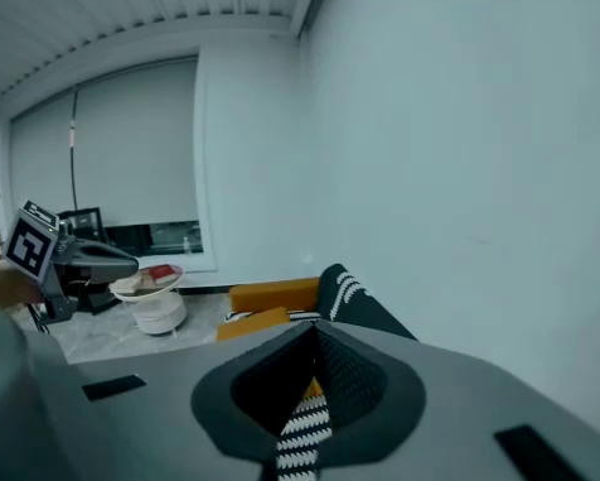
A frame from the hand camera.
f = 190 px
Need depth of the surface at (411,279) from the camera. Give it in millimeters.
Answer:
524 millimeters.
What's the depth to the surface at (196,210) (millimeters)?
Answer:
1728 millimeters.
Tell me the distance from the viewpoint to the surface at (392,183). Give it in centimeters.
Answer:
57.5 centimeters.
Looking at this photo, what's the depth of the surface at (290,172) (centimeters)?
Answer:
165.4 centimeters.
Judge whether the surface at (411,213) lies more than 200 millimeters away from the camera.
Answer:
Yep.
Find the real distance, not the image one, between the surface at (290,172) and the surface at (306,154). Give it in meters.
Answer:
0.219 meters.
